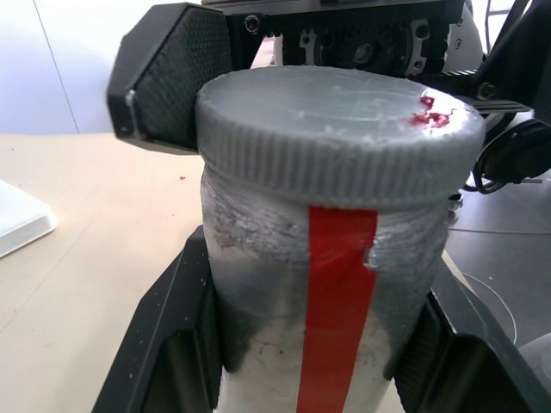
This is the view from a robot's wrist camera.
Operator: How far off is pixel x=63, y=62 from pixel x=40, y=206?
[A] 33.0 centimeters
[B] 69.4 centimeters
[C] 145.9 centimeters
Robot: [B] 69.4 centimeters
Operator: Which one is closer up, pixel x=267, y=286 or pixel x=279, y=34?
[A] pixel x=279, y=34
[B] pixel x=267, y=286
Robot: [B] pixel x=267, y=286
Operator: Which is closer to where the photo was taken from, pixel x=250, y=323 or pixel x=63, y=62?
[A] pixel x=63, y=62
[B] pixel x=250, y=323
Robot: [B] pixel x=250, y=323
